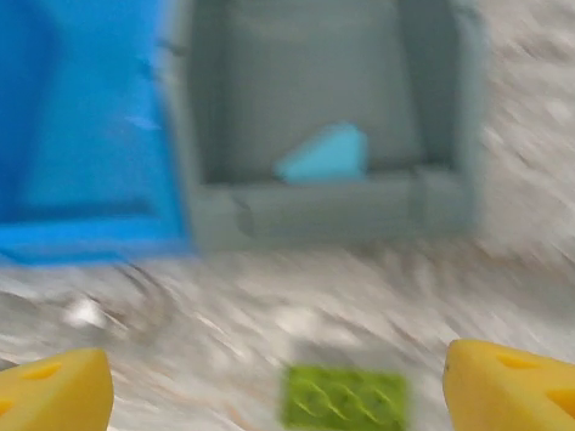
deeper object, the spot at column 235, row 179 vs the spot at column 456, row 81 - the spot at column 235, row 179
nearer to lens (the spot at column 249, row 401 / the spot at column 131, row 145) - the spot at column 249, row 401
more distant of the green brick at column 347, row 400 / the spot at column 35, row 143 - the spot at column 35, row 143
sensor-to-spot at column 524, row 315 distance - 27 cm
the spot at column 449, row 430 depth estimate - 25 cm
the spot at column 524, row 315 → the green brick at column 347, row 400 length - 11 cm
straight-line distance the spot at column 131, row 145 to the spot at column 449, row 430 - 27 cm
